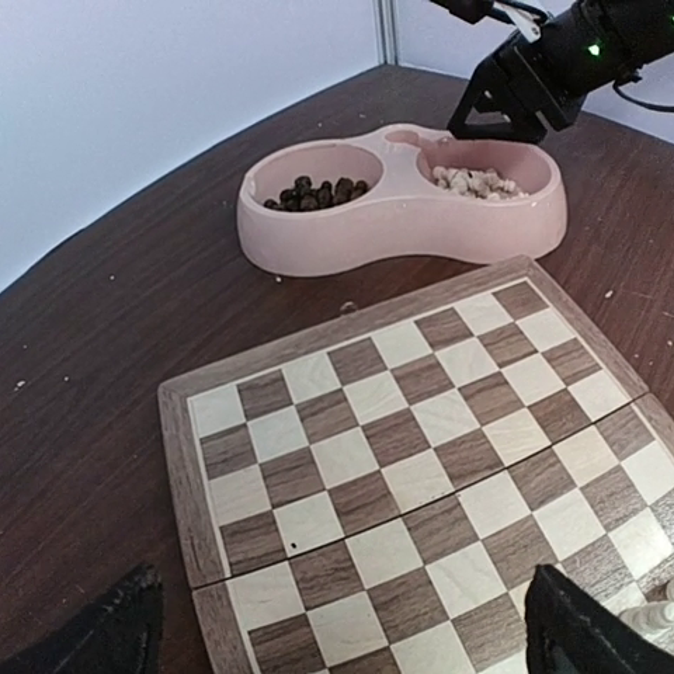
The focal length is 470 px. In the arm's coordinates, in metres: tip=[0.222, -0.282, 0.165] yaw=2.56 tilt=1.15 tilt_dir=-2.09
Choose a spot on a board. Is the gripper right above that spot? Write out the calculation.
Board: at (379, 469)
Spot straight below the gripper: (381, 648)
Error right in the picture ~ 0.002 m
Error up in the picture ~ 0.095 m
Picture right, in the arm's axes = (cos(yaw), sin(yaw)) = (cos(2.56), sin(2.56)) = (-0.836, 0.549)
Picture up, in the arm's axes = (-sin(yaw), cos(yaw)) = (-0.549, -0.836)
Move = error right * picture right + error up * picture up = 0.002 * (-0.836, 0.549) + 0.095 * (-0.549, -0.836) = (-0.054, -0.078) m
Goal = tip + move = (0.222, -0.282) + (-0.054, -0.078) = (0.168, -0.360) m
Distance to move = sqrt((-0.054)**2 + (-0.078)**2) = 0.095 m
Lined up (within 0.02 m)? 0.095 >= 0.02, so no
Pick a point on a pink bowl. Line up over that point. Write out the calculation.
Pink bowl: at (405, 216)
Spot straight below the gripper: (381, 648)
Error right in the picture ~ 0.033 m
Error up in the picture ~ 0.303 m
Picture right, in the arm's axes = (cos(yaw), sin(yaw)) = (cos(2.56), sin(2.56)) = (-0.836, 0.549)
Picture up, in the arm's axes = (-sin(yaw), cos(yaw)) = (-0.549, -0.836)
Move = error right * picture right + error up * picture up = 0.033 * (-0.836, 0.549) + 0.303 * (-0.549, -0.836) = (-0.194, -0.235) m
Goal = tip + move = (0.222, -0.282) + (-0.194, -0.235) = (0.028, -0.517) m
Distance to move = sqrt((-0.194)**2 + (-0.235)**2) = 0.305 m
Already lined up (within 0.02 m)? 0.305 >= 0.02, so no
